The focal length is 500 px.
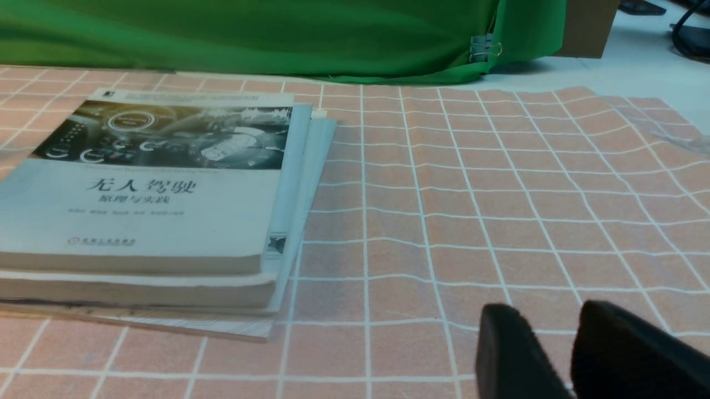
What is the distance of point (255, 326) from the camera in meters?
0.285

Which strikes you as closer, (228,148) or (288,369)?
(288,369)

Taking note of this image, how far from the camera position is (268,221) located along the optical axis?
30.1 centimetres

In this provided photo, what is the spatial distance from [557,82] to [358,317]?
16.92 inches

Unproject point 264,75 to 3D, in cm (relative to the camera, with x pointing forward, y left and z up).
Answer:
(58.2, 11.6, 15.5)

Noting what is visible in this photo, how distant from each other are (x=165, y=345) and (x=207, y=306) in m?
0.029

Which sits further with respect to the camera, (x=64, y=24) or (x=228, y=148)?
(x=64, y=24)

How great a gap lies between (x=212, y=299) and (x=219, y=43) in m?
0.382

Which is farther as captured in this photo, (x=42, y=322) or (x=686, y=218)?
(x=686, y=218)

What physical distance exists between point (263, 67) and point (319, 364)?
0.406 metres

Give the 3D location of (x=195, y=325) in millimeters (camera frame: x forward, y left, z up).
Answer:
(285, 96, -66)

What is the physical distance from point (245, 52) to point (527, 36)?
1.023ft

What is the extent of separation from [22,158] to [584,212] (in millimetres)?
447

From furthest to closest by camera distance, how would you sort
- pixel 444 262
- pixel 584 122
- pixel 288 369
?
pixel 584 122 → pixel 444 262 → pixel 288 369

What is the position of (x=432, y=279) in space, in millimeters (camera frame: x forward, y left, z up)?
(321, -43, -45)

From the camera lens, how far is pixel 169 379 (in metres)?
0.258

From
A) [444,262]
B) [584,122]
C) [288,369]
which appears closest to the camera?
[288,369]

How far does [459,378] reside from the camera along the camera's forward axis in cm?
26.0

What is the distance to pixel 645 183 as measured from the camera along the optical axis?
0.413 m

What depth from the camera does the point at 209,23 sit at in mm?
558

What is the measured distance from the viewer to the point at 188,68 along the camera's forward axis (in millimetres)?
578

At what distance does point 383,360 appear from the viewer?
270mm

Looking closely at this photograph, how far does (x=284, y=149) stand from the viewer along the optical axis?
373mm
